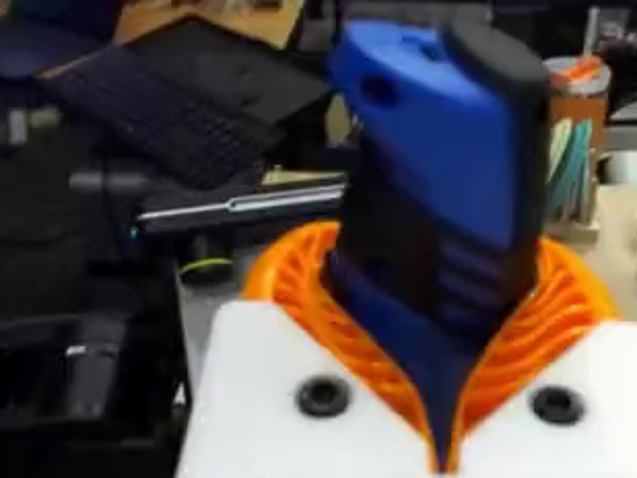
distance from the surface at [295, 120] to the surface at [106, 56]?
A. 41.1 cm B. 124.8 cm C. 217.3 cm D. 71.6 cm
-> A
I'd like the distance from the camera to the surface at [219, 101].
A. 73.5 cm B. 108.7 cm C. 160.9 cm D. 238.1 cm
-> B
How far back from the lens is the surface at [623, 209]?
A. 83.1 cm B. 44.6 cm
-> A
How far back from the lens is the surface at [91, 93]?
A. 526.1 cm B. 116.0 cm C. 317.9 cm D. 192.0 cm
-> B
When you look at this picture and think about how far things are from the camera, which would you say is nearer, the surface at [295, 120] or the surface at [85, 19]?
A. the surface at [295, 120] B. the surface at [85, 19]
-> A
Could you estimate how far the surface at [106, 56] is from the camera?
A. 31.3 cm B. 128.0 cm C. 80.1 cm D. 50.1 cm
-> B
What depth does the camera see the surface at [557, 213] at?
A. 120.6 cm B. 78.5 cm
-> B
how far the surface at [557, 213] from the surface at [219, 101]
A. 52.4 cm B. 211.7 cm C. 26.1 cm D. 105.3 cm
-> A
